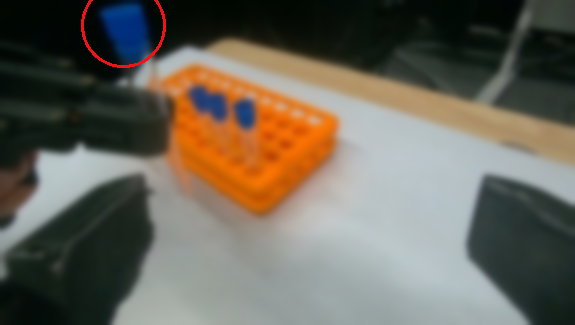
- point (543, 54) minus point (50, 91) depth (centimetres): 150.1
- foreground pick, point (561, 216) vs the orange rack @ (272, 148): point (561, 216)
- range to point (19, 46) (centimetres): 17.2
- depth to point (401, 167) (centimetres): 34.6
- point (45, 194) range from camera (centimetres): 36.1
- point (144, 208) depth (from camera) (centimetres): 8.2
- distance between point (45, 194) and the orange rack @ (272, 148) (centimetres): 26.6
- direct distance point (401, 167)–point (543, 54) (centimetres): 180.9
